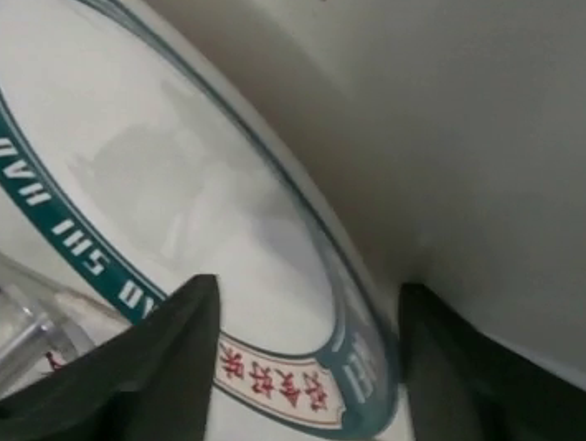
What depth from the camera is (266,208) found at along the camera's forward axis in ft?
0.48

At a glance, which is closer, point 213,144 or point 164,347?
point 164,347

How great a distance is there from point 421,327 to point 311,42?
0.05 meters

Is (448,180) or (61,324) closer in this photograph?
(448,180)

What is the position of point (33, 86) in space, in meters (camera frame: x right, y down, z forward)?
(-0.070, -0.036, 0.177)

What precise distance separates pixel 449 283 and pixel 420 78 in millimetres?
50

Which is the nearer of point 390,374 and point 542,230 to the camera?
point 542,230

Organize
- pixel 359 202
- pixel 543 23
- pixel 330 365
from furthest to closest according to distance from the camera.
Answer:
1. pixel 330 365
2. pixel 359 202
3. pixel 543 23

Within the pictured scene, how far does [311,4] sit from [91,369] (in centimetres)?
6.5

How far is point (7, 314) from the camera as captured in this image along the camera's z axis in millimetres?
461

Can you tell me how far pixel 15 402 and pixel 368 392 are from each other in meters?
0.10

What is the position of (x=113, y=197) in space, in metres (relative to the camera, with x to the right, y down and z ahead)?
(-0.054, -0.007, 0.198)

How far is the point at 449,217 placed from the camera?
0.392 ft

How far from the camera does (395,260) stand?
142mm

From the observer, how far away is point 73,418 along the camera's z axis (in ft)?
0.23

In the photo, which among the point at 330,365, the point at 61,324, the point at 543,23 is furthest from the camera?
the point at 61,324

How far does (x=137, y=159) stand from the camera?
171mm

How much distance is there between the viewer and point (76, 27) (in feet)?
0.47

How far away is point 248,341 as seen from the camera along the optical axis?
20.7 centimetres

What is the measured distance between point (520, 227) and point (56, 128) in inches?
5.37

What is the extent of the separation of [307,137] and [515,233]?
0.04 m

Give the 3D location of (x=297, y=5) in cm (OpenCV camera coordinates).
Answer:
(0.1, -3.6, 10.7)

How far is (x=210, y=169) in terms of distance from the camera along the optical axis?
149 millimetres
